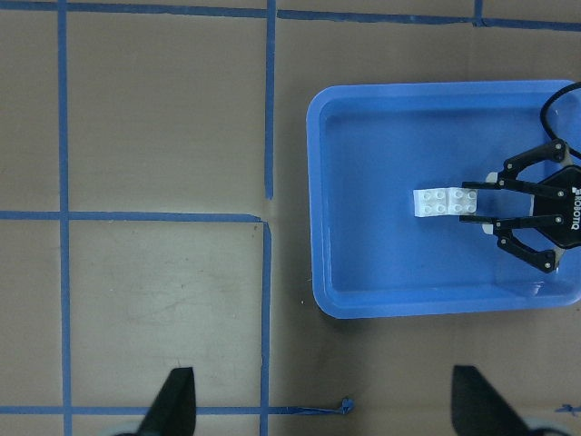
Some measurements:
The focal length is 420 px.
Question: is the point at (x=19, y=265) further away than 0.88 m from cam
Return a boolean.
Answer: False

Question: what is distance between the point at (x=266, y=138) and the point at (x=19, y=265)
I need it in m. No need to be exact.
Answer: 0.33 m.

Question: Under 1.2 m from the camera, the point at (x=359, y=33)? Return a boolean.
Answer: True

Question: How far from the camera would you say the point at (x=266, y=138) is? I need it in m. No need to be exact.
Answer: 0.50 m.

Question: I'd like the distance from the camera to the point at (x=93, y=124). I need it in m. No need to be exact.
Answer: 0.49 m.

Question: What's the depth of the point at (x=119, y=350) in this frame? I need it in m. No need to be exact.
Answer: 0.51 m.

